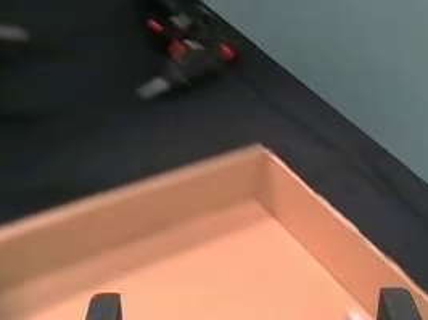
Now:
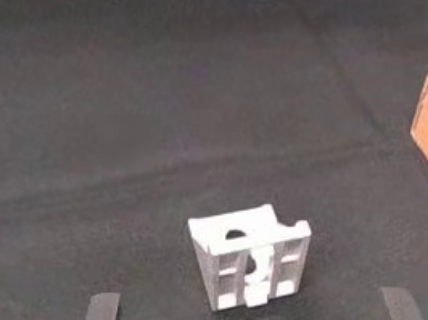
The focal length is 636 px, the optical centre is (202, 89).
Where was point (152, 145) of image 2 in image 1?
out of view
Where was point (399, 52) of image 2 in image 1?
out of view
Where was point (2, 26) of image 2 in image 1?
out of view
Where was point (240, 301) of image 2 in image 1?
out of view
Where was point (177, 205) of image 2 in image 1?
out of view
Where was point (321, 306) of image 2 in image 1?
out of view
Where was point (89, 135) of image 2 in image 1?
out of view
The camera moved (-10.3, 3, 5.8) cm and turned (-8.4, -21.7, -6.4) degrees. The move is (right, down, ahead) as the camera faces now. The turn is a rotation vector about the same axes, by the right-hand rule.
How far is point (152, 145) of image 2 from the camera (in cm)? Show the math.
In image 1: out of view, so can't triangulate
Depth: about 29.5 cm
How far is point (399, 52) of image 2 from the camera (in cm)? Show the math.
In image 1: out of view, so can't triangulate
Depth: about 34.8 cm
